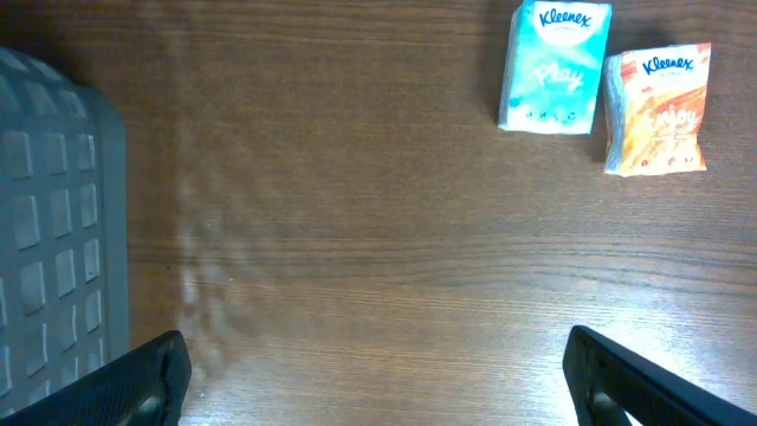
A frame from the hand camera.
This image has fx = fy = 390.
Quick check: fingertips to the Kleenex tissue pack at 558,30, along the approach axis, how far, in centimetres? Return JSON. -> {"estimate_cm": 18.0}
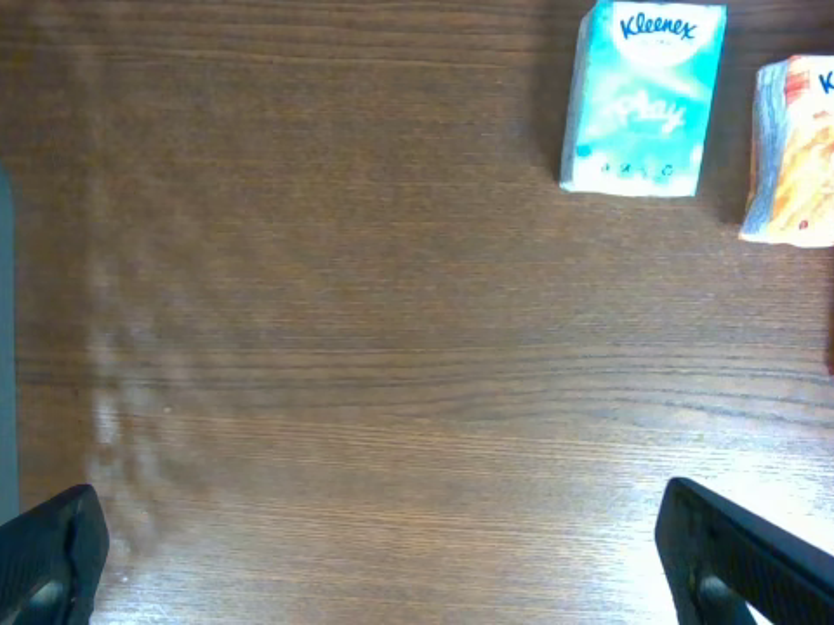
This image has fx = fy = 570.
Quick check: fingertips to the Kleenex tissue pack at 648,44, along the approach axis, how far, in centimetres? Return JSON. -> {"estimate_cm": 18.0}
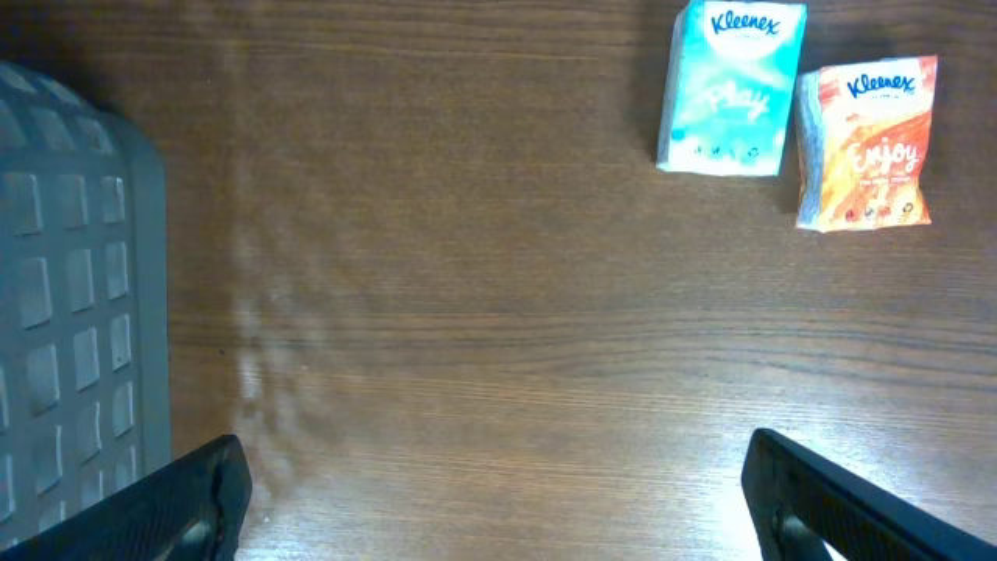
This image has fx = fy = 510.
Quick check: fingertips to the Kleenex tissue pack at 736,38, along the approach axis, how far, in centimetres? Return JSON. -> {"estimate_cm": 18.0}
